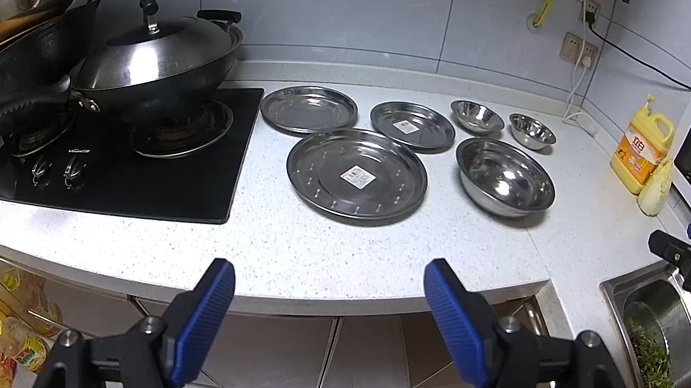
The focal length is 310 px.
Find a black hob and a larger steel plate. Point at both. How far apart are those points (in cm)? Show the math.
Black hob: at (89, 170), depth ≈ 40.8 cm
Larger steel plate: at (347, 172), depth ≈ 46.8 cm
Gap across the image ≈ 43.4 cm
Depth gap = 46.8 - 40.8 = 6.0 cm
Straight-line distance = √(gap across the image² + depth gap²) = √(43.4² + 6.0²) = 43.8 cm
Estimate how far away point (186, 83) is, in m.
0.38
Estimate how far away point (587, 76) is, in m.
0.70
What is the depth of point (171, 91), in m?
0.37
